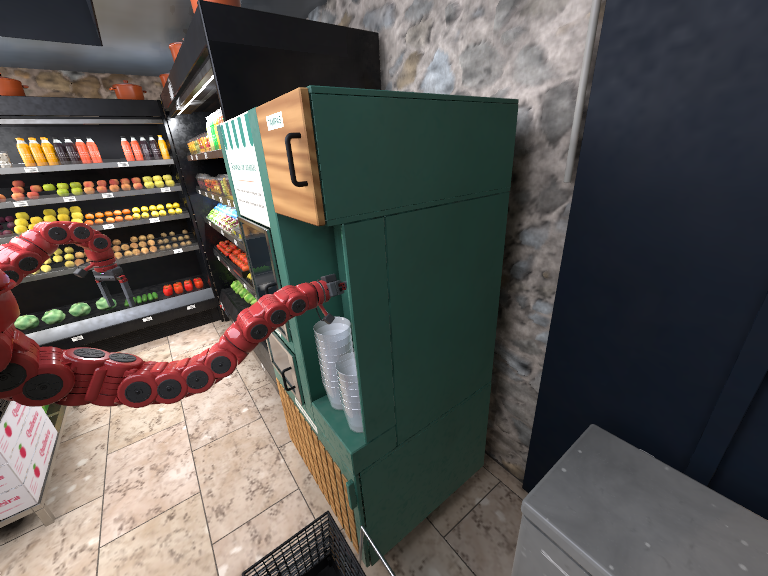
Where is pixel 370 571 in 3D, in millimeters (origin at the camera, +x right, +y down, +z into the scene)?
(-61, 1280, 1435)

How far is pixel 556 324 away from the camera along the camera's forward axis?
131.4 centimetres

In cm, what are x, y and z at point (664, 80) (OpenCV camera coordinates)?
(76.3, -56.4, 86.5)

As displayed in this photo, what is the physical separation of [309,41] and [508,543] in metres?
2.54

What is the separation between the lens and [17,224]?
8.848 ft

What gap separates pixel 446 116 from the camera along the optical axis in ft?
2.88

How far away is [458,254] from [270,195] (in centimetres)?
63.3

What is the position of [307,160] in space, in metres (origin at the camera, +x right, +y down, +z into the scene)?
(-0.167, -0.279, 0.695)

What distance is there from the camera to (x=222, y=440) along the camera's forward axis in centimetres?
215.4

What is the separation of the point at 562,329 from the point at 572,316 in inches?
3.00

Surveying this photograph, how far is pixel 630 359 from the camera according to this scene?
1126mm

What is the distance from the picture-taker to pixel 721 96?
0.79 metres

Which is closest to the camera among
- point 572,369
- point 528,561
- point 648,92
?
point 648,92

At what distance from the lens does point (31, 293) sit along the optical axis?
3.21m

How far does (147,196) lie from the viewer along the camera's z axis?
139.04 inches

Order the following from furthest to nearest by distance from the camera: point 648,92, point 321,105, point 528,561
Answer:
1. point 528,561
2. point 648,92
3. point 321,105

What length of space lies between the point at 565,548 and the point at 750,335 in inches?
29.92

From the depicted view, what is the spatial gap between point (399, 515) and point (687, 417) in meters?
1.11

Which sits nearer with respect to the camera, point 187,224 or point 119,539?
point 119,539

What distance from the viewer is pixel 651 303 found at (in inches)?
40.54

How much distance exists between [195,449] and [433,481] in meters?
1.62

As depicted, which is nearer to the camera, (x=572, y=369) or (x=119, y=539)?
(x=572, y=369)

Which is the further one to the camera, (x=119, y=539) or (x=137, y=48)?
(x=137, y=48)
